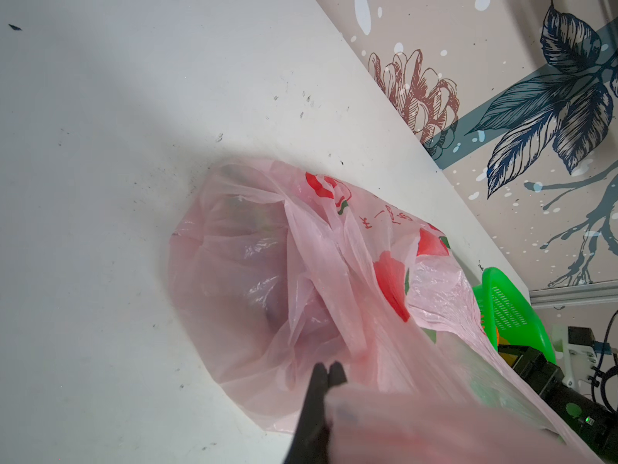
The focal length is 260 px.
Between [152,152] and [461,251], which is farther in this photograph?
[461,251]

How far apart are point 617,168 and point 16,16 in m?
0.90

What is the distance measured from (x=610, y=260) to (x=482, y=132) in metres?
0.51

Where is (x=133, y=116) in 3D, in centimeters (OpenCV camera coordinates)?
(-14.6, -9.1, 22.6)

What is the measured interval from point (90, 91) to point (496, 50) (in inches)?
23.30

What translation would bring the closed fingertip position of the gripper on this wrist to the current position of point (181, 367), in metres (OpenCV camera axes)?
(-0.098, 0.043, 0.105)

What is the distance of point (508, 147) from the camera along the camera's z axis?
0.55m

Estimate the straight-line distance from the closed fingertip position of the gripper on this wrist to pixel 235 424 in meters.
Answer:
0.16

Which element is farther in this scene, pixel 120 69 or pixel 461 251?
pixel 461 251

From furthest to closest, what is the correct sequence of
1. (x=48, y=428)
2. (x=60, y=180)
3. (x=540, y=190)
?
(x=540, y=190) > (x=60, y=180) > (x=48, y=428)

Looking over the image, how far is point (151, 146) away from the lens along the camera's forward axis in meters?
0.23

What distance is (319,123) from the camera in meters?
0.38

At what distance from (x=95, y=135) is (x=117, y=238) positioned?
7.7 cm

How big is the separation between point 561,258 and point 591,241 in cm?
8.1

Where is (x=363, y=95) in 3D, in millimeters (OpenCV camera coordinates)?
(103, -241, 481)

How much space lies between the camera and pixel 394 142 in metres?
0.51

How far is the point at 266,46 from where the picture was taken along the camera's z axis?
351 mm

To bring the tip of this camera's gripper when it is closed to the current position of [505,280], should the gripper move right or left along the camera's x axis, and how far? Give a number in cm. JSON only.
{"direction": "right", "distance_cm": 30.8}

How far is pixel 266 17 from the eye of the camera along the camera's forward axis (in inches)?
14.49

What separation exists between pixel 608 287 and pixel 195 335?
105.2 centimetres

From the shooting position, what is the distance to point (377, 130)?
0.47 m

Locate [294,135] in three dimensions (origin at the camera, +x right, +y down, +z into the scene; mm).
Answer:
(-18, -117, 338)

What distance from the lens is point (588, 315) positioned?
702mm

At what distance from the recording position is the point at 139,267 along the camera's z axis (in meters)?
0.20

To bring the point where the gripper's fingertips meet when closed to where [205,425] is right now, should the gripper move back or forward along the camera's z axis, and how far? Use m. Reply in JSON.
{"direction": "forward", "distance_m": 0.103}

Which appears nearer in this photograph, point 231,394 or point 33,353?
point 33,353

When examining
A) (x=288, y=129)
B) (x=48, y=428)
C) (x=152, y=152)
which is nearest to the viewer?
(x=48, y=428)
